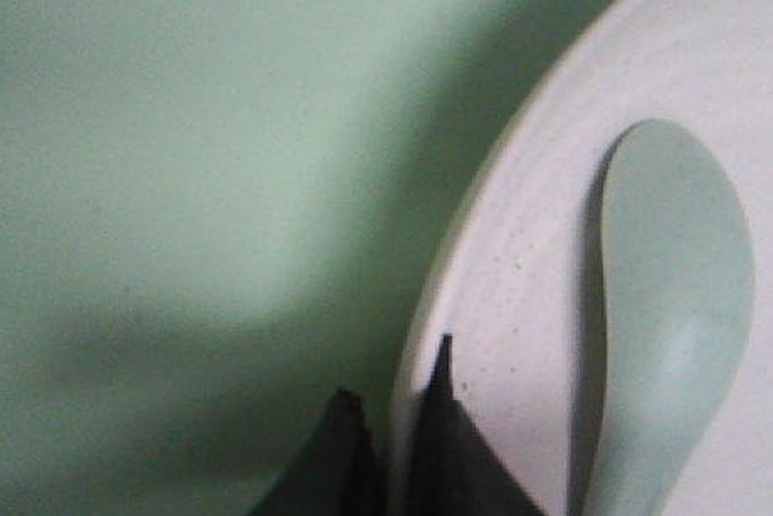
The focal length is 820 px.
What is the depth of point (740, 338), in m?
0.165
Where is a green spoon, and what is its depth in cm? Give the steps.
Location: (678, 264)
Endpoints: (658, 514), (685, 130)
Size in pixels = sqrt((685 - 658)**2 + (514 - 130)**2) = 385 px
True size ~ 7.7 cm
Depth = focal length * true size / size in pixels = 820 * 7.7 / 385 = 16.4 cm
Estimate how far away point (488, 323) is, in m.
0.148
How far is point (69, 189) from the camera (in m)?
0.115
